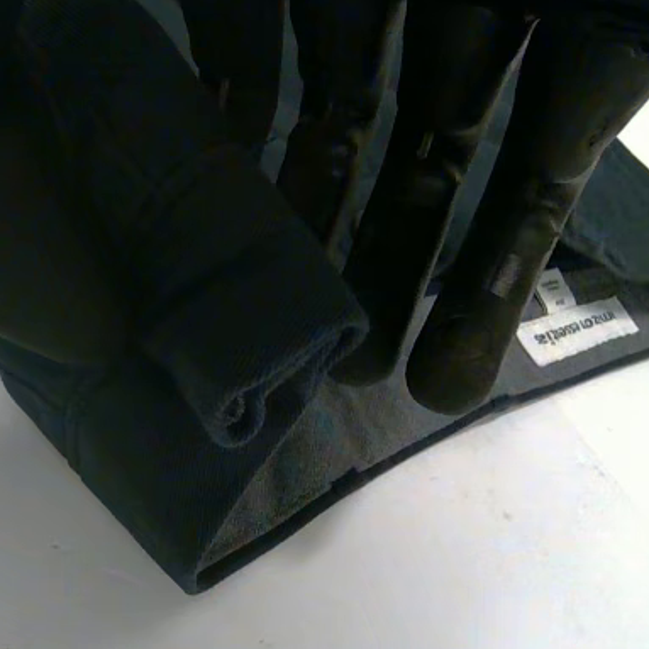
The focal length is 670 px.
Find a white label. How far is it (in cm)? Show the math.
Location: (576, 331)
Edge pixels: (570, 309), (584, 351)
Size in the image = sqrt((584 - 570)^2 + (351 - 309)^2) = 44 px
Actual size ≈ 1.7 cm
Distance from the camera = focal length * actual size / size in the image = 670 * 1.7 / 44 = 25.9 cm
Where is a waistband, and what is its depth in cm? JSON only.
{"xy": [383, 438], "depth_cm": 18.7}
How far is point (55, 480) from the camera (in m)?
0.147
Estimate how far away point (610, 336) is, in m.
0.259
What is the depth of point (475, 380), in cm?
11.7
